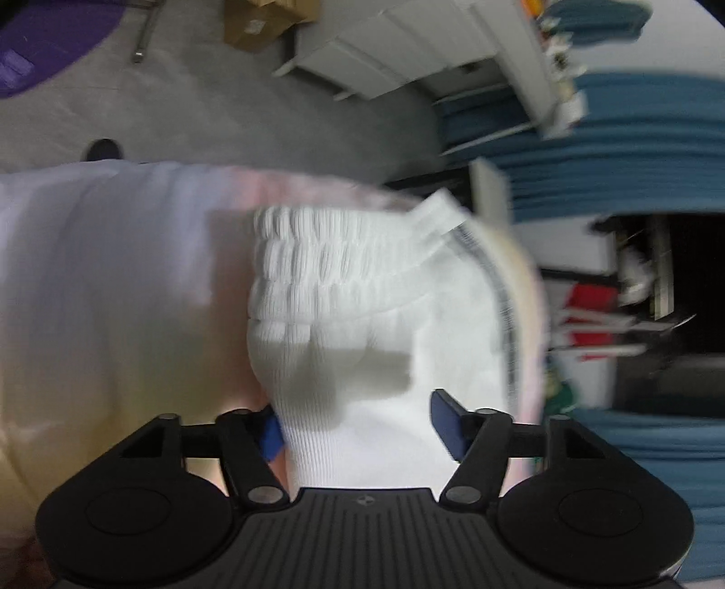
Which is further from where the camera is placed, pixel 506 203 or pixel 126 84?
pixel 506 203

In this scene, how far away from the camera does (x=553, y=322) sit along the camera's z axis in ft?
4.624

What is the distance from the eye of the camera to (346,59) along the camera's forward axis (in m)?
0.841

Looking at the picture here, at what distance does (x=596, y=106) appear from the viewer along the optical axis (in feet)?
4.249

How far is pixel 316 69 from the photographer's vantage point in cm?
87.8

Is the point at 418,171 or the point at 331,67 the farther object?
the point at 418,171

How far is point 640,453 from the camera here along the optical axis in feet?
4.296

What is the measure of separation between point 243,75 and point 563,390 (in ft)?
6.319

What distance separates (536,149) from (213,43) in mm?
1684

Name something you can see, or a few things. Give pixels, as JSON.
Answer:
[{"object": "pastel bedsheet", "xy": [113, 271]}, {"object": "cardboard box", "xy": [258, 22]}]

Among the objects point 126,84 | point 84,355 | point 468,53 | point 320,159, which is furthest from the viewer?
point 320,159

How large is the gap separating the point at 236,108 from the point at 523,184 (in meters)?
1.543

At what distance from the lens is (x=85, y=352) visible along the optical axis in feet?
0.419

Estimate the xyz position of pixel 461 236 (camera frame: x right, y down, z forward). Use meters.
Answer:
(0.095, -0.077, 0.327)

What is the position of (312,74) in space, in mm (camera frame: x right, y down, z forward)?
(-213, -920, 1052)

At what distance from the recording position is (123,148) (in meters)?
0.584

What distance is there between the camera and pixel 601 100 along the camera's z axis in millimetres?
1263

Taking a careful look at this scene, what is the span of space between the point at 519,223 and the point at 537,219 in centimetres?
11.6
